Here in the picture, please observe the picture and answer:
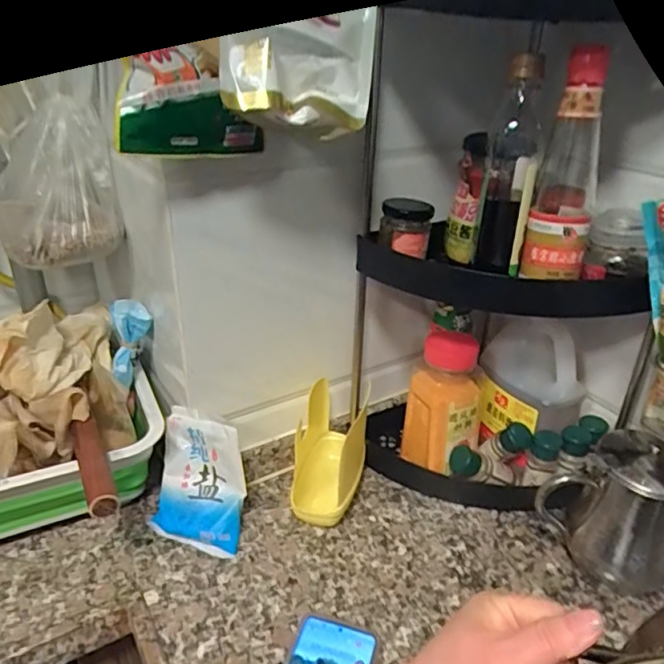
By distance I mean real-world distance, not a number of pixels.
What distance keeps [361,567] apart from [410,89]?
1.845 ft

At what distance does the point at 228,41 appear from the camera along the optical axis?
0.48 m

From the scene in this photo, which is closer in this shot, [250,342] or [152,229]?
[250,342]

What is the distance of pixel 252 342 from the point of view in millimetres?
689

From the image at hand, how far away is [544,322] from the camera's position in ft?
2.35

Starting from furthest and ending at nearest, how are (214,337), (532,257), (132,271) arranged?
(132,271)
(214,337)
(532,257)

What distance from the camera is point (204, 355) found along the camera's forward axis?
26.29 inches

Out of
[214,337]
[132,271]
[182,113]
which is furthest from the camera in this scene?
[132,271]

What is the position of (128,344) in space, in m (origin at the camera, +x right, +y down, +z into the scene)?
(-0.260, 0.016, 0.726)

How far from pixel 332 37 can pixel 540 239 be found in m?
0.28

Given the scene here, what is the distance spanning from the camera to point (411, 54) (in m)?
0.65

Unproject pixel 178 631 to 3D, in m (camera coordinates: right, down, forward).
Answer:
(-0.154, 0.300, 0.568)

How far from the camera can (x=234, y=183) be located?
59.6 centimetres

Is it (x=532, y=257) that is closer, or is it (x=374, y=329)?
(x=532, y=257)

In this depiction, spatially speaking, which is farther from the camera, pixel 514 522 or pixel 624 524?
pixel 514 522

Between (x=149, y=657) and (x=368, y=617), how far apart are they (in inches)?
8.54

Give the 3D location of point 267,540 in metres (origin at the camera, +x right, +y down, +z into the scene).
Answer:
(-0.076, 0.247, 0.672)

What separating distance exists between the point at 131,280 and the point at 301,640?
0.70m

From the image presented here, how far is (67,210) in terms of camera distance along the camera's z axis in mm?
700

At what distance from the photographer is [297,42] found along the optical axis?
0.51 m

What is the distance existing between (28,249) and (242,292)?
0.25 meters

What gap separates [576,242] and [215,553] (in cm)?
51.7

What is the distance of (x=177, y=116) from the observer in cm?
51.0
